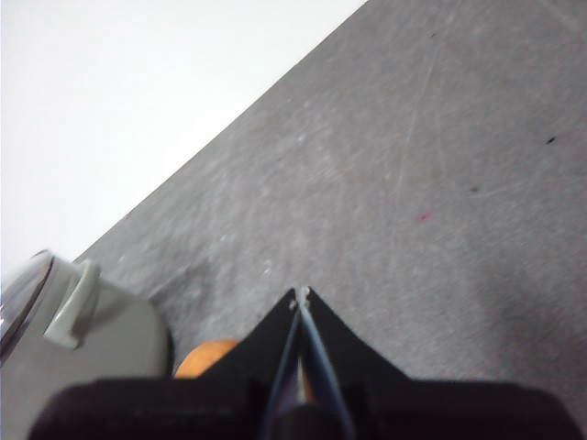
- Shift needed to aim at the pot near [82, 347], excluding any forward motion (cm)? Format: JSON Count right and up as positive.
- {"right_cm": -16.3, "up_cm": -13.0}
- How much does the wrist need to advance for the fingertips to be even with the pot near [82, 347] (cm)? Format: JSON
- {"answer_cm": 14.0}
